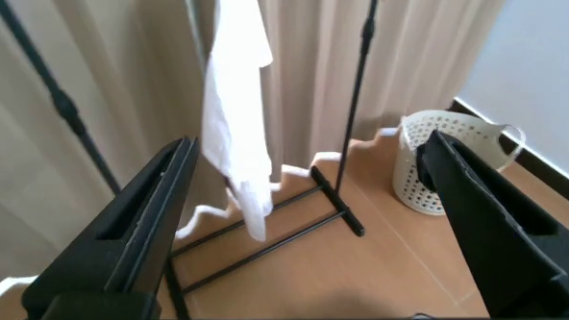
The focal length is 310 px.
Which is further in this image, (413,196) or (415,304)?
(413,196)

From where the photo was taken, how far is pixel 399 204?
1.421 m

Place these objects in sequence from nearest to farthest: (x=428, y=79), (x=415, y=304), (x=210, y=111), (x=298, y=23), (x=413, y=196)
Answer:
(x=210, y=111)
(x=298, y=23)
(x=415, y=304)
(x=413, y=196)
(x=428, y=79)

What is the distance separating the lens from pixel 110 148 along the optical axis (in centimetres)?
95.3

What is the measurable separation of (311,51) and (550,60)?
1074mm

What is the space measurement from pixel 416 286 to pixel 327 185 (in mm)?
547

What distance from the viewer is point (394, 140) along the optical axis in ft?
5.562

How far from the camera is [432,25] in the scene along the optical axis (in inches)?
49.86

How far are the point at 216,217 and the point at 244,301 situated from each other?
38.7 centimetres

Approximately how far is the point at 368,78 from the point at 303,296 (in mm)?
917

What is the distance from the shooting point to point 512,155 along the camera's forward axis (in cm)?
114.2

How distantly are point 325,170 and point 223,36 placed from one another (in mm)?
1183

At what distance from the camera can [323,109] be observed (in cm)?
138.6

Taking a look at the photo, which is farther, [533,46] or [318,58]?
[533,46]

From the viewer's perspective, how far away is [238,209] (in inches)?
55.63

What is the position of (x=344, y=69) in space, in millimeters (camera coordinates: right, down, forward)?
(236, -356, 1227)

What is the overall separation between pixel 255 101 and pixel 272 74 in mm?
514

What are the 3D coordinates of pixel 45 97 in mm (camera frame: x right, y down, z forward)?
(-581, -152, 761)

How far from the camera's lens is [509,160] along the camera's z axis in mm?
1143

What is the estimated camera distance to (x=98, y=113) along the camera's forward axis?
0.862m

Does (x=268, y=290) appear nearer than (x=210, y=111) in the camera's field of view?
No

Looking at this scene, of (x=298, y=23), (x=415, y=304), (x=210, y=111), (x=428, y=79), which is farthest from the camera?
(x=428, y=79)

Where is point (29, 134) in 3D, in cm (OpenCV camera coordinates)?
(-66.0, -6.7, 81.1)
